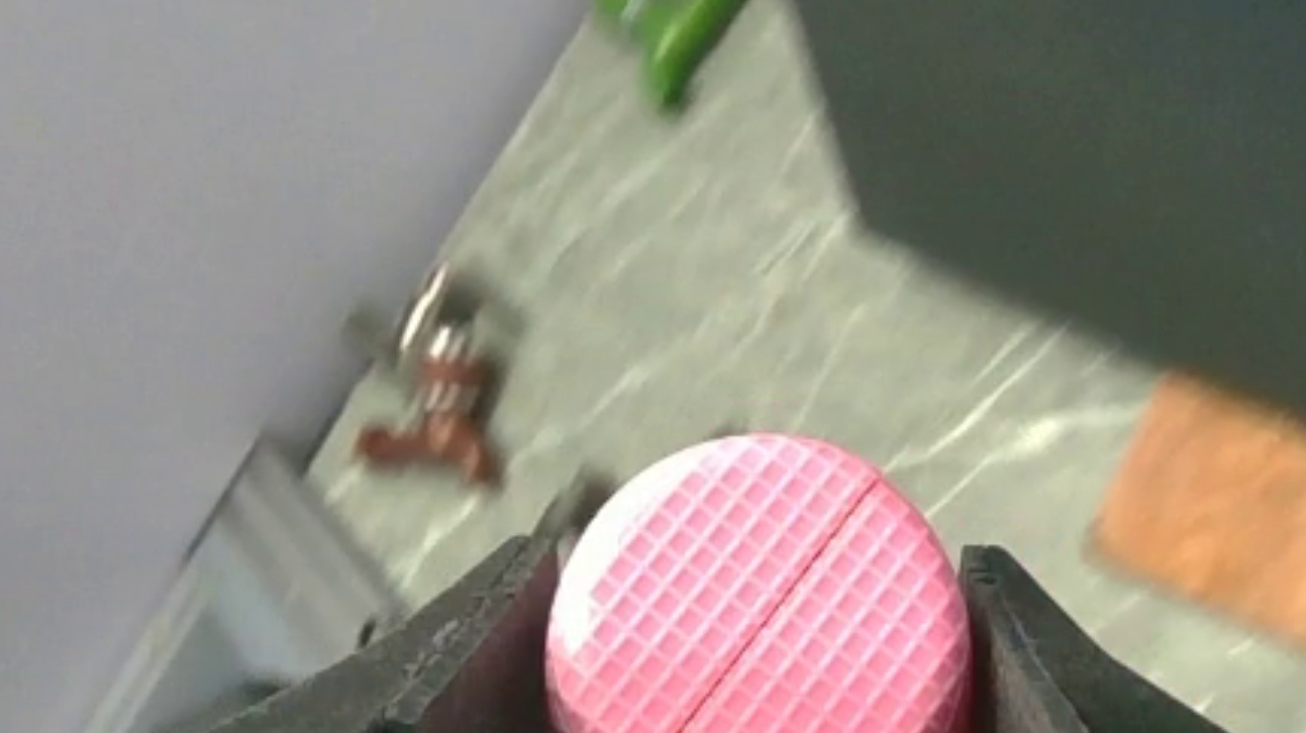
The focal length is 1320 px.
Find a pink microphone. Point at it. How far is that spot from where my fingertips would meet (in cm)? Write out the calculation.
Where the fingertips would meet: pixel (760, 565), depth ≈ 14.9 cm
Pink microphone: pixel (762, 661), depth ≈ 11.6 cm
Ahead = object depth - fingertip depth = 11.6 - 14.9 = -3.3 cm
Right of the fingertips ≈ 0.1 cm
Down from the fingertips ≈ 0.4 cm
Total distance = √(ahead² + right² + down²) = √((-3.3)² + 0.1² + 0.4²) = 3.3 cm
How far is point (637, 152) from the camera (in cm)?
70.2
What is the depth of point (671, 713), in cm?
11.5
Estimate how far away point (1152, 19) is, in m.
0.36
